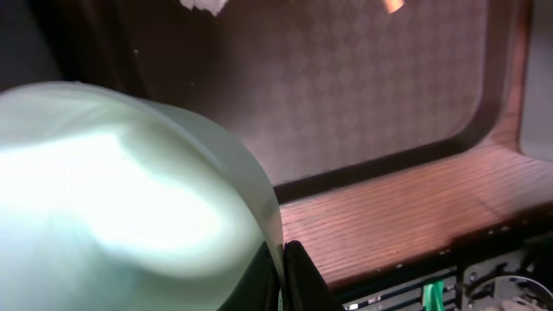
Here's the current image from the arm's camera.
> Pixel (115, 24) — depth?
roughly 0.174 m
> Answer this for the image: pixel (451, 216) closer to the camera than pixel (314, 52)?
no
> Tell me the distance from the viewpoint to pixel (252, 35).
roughly 0.193 m
> Please report the distance between the lens and pixel (304, 185).
roughly 0.235 m
> Say the depth of pixel (253, 280).
roughly 0.066 m
> What distance separates pixel (42, 223) from the camera?
roughly 0.108 m
> what's the real distance pixel (451, 216) to pixel (304, 185)
roughly 0.172 m
> If I drew a straight line from pixel (115, 24) to pixel (314, 52), how long would it be?
roughly 0.132 m
